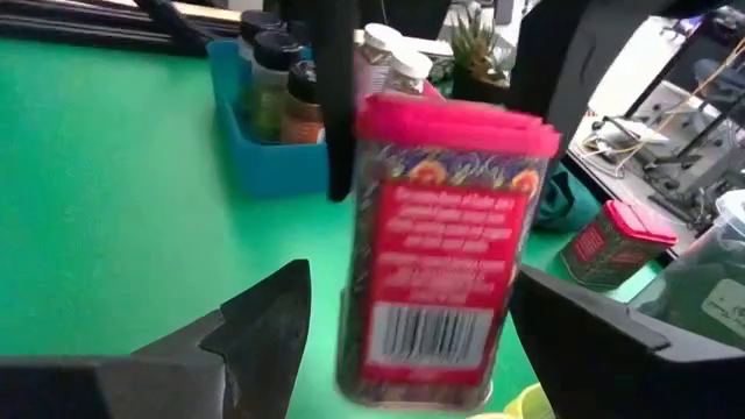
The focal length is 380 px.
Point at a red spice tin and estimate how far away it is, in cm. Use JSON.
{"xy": [624, 239], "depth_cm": 34.9}
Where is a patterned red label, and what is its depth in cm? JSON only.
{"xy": [448, 227], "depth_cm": 8.5}
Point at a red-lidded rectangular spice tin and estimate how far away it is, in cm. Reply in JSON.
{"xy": [454, 158], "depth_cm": 7.9}
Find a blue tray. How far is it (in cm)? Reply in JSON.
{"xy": [283, 170], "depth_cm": 33.4}
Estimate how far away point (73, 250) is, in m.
0.271
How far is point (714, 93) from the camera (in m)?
2.960
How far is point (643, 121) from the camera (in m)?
3.194
